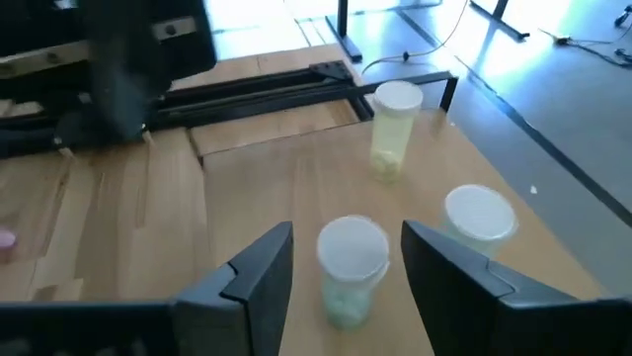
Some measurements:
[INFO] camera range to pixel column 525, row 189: 147.8cm
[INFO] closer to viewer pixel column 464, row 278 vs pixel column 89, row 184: pixel column 464, row 278
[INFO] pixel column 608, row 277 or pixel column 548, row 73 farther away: pixel column 548, row 73
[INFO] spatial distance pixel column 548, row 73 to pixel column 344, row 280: 263.6cm
